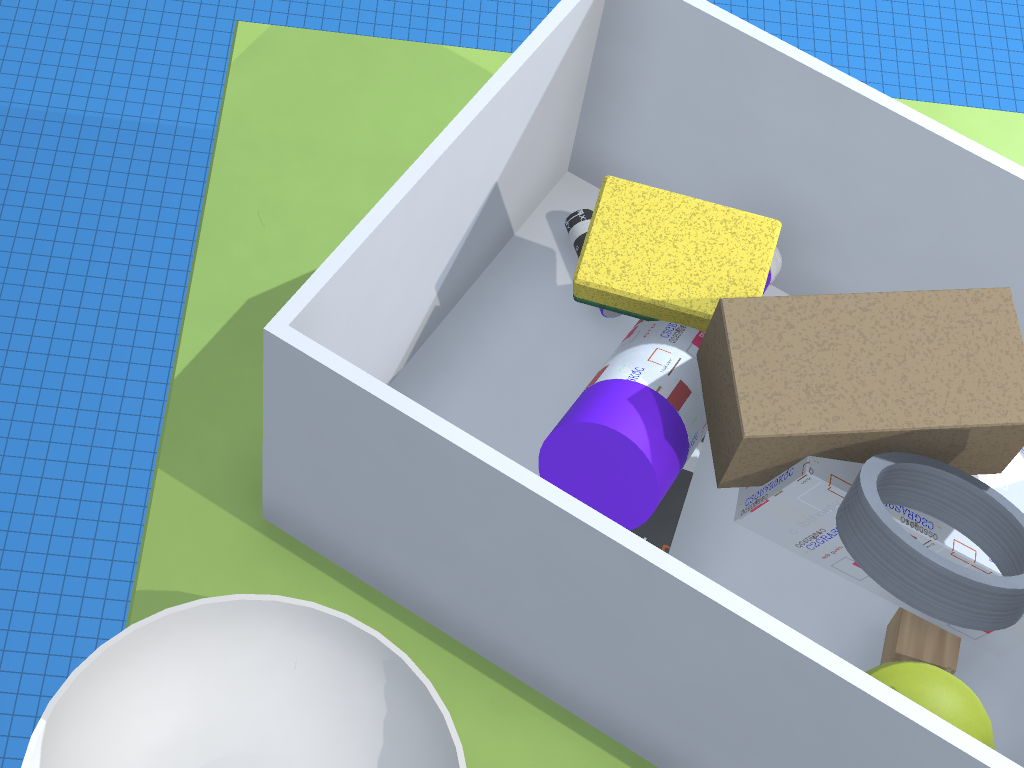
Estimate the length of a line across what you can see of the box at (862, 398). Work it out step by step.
True size: about 7.7 cm
Edge pixels: (857, 293), (865, 461)
Size in the image = sqrt((865 - 857)^2 + (461 - 293)^2) = 168 px
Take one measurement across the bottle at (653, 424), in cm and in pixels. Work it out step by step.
True size: about 5.8 cm
Edge pixels: (590, 382), (693, 451)
Size in the image = sqrt((693 - 590)^2 + (451 - 382)^2) = 124 px
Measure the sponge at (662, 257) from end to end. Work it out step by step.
True size: about 9.0 cm
Edge pixels: (585, 237), (764, 284)
Size in the image = sqrt((764 - 585)^2 + (284 - 237)^2) = 185 px
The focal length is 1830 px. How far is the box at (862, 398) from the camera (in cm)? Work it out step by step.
Distance = focal length * true size / size in the image = 1830 * 7.7 / 168 = 83.9 cm
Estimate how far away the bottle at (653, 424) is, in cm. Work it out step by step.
Distance = focal length * true size / size in the image = 1830 * 5.8 / 124 = 85.6 cm
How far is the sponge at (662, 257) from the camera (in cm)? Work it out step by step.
Distance = focal length * true size / size in the image = 1830 * 9.0 / 185 = 89.0 cm
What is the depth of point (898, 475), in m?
0.825
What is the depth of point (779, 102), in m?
0.951
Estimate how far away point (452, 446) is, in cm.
77.8
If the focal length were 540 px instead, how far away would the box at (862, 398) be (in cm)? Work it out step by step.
Distance = focal length * true size / size in the image = 540 * 7.7 / 168 = 24.8 cm
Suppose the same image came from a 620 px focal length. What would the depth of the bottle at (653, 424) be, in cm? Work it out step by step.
Distance = focal length * true size / size in the image = 620 * 5.8 / 124 = 29.0 cm
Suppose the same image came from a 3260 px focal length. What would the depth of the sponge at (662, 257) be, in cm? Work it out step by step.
Distance = focal length * true size / size in the image = 3260 * 9.0 / 185 = 158.6 cm
